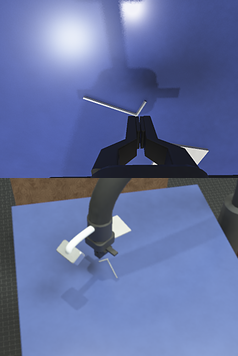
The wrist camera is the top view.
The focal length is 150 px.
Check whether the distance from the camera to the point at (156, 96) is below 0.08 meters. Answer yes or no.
no

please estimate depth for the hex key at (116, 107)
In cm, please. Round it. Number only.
16

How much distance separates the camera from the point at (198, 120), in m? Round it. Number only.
0.18

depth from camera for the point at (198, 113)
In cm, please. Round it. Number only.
17

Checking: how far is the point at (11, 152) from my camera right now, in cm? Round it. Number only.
21

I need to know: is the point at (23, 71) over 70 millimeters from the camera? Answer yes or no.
yes

